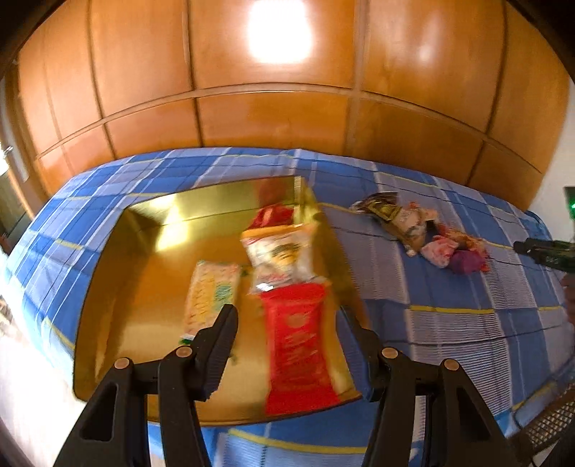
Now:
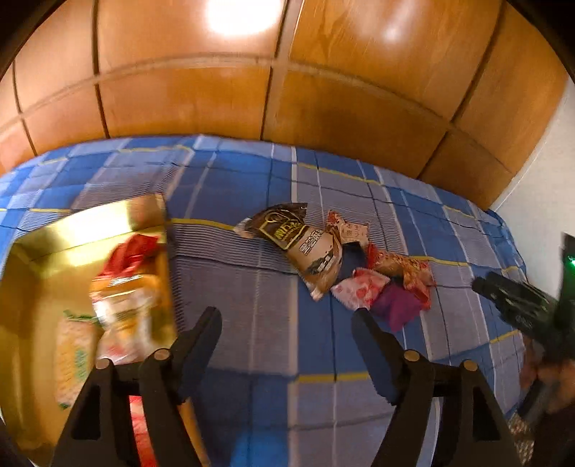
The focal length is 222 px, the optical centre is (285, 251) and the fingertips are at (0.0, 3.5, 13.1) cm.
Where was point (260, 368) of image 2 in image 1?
[384, 297]
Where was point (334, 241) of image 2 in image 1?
[419, 217]
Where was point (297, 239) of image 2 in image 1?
[396, 214]
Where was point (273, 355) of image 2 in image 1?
[391, 290]
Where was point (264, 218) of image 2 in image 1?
[369, 201]
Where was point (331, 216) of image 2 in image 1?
[412, 204]
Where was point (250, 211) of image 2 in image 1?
[355, 200]
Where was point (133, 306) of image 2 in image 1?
[296, 241]
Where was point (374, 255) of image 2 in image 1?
[445, 230]
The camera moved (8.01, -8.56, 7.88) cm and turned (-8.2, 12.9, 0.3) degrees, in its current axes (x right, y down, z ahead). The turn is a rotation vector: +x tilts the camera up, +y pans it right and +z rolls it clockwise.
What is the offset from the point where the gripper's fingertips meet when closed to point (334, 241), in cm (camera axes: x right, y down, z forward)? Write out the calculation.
Match in image 1: (419, 217)
Lens distortion: too large to triangulate
Estimated depth ≈ 23.4 cm
Right of the camera = (x - centre x) × depth / focal length = (334 - 285) × 23.4 / 222 = 5.2 cm
Down from the camera = (y - centre y) × depth / focal length = (241 - 251) × 23.4 / 222 = -1.1 cm
From the fingertips = (right, down, depth) - fingertips = (5.2, -1.1, 23.4) - (0.0, 3.5, 13.1) = (5.2, -4.6, 10.3) cm
Between the fingers? no
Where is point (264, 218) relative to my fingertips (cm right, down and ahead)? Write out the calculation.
Match in image 1: (369, 201)
Lens distortion: too large to triangulate
Estimated depth ≈ 23.8 cm
Right of the camera = (x - centre x) × depth / focal length = (264 - 285) × 23.8 / 222 = -2.3 cm
Down from the camera = (y - centre y) × depth / focal length = (218 - 251) × 23.8 / 222 = -3.5 cm
From the fingertips = (right, down, depth) - fingertips = (-2.3, -3.5, 23.8) - (0.0, 3.5, 13.1) = (-2.3, -7.0, 10.7) cm
Between the fingers? no
